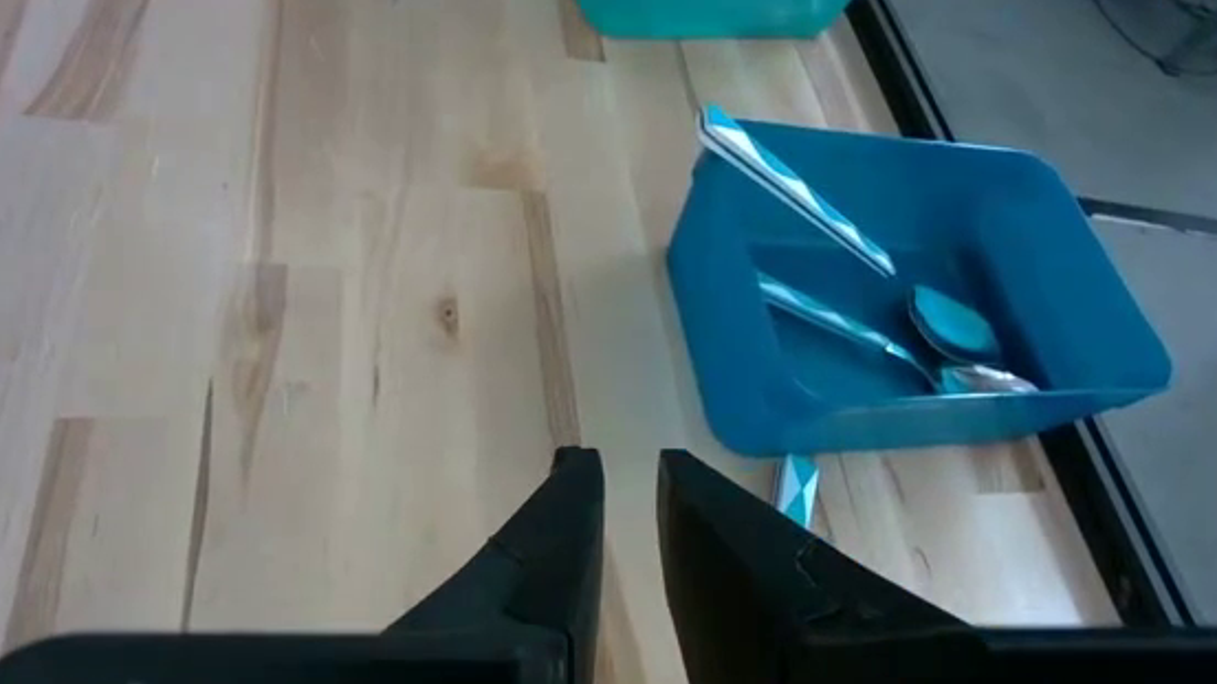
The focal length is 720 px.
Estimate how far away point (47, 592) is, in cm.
20.4
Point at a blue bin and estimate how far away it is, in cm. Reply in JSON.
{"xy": [969, 212], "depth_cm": 36.1}
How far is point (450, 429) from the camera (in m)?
0.26
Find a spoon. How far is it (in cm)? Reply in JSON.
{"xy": [793, 304], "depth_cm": 32.5}
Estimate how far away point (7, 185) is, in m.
0.26
